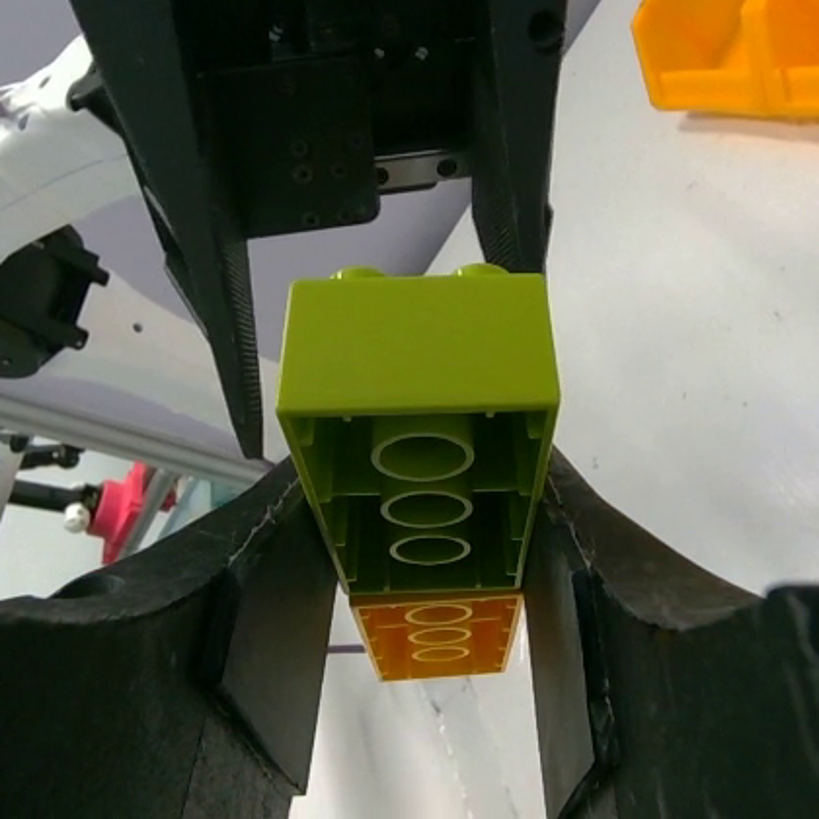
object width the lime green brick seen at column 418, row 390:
3.2 centimetres
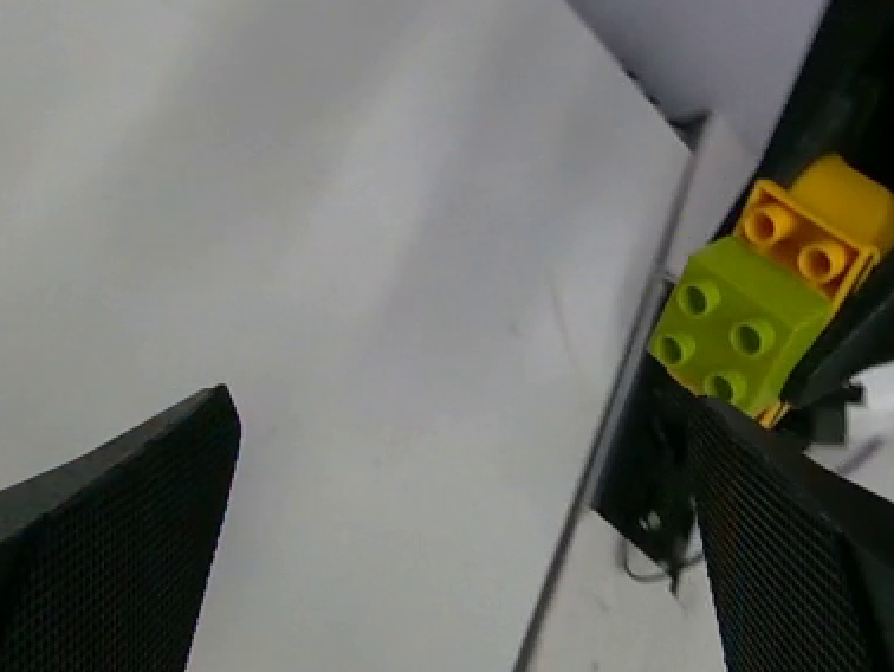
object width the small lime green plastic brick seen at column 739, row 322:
3.3 centimetres
